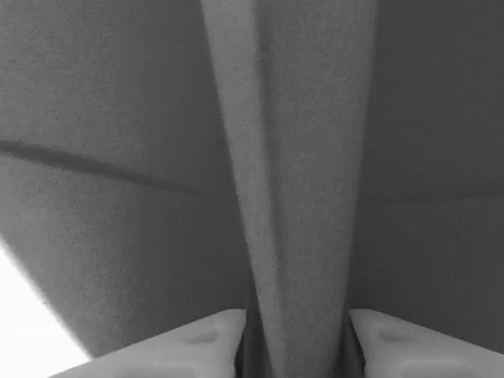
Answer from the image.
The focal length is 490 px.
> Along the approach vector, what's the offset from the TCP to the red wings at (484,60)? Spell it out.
Eight millimetres
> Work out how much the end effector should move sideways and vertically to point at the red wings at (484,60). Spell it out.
Right: twenty-nine millimetres and up: fifty-one millimetres
